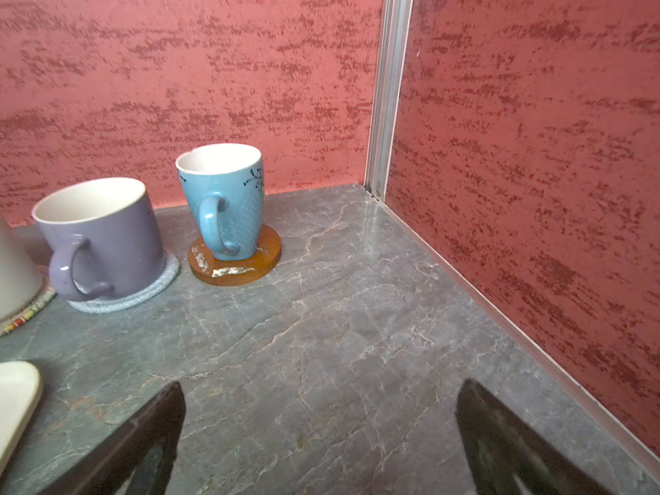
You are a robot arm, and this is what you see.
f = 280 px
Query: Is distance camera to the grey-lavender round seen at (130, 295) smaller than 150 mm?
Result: No.
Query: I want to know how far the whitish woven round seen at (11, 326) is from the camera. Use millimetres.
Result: 236
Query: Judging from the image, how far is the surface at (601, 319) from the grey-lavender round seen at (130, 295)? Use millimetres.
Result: 437
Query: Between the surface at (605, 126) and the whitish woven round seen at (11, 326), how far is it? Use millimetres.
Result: 529
